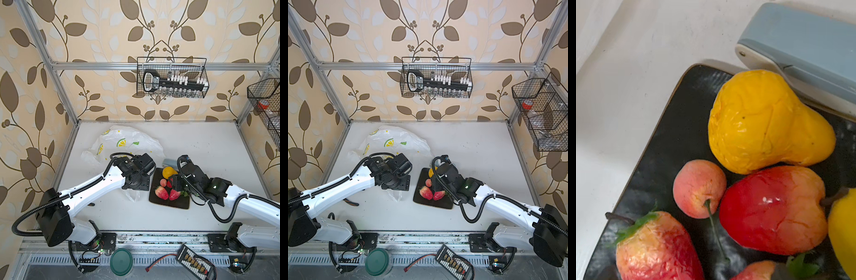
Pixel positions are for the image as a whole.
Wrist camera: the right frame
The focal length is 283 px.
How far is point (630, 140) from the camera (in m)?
0.271
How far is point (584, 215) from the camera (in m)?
0.267
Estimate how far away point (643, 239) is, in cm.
18.6
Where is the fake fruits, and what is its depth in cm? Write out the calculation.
Pixel: (770, 208)
Endpoints: (719, 216), (821, 207)
Size in pixels = sqrt((821 - 719)^2 + (216 - 207)^2) = 102 px
Real size ≈ 6.5 cm
Depth = focal length * real size / size in pixels = 283 * 6.5 / 102 = 18.0 cm
